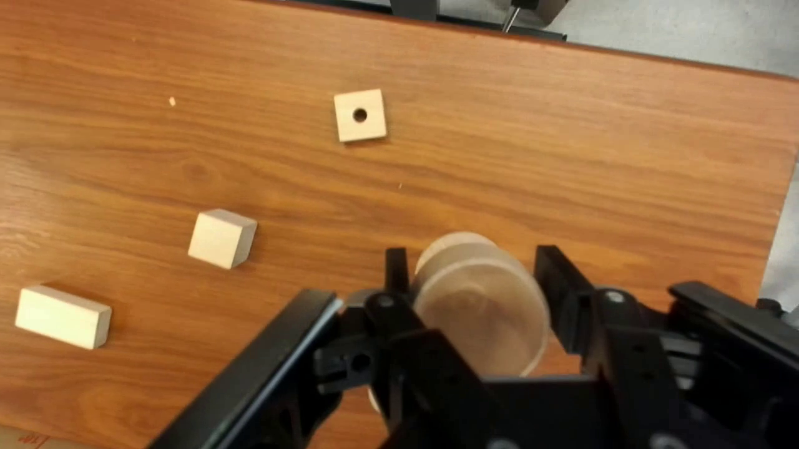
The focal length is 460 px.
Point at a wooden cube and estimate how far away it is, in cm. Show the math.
Location: (223, 234)
Endpoints: (193, 230), (250, 246)
Span in pixels = sqrt((250 - 193)**2 + (246 - 230)**2) = 59 px
Physical span ~ 3.7 cm
Distance from the camera = focal length * physical span / span in pixels = 460 * 3.7 / 59 = 28.8 cm
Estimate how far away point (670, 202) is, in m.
0.302
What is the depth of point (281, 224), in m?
0.325
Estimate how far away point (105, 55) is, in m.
0.320
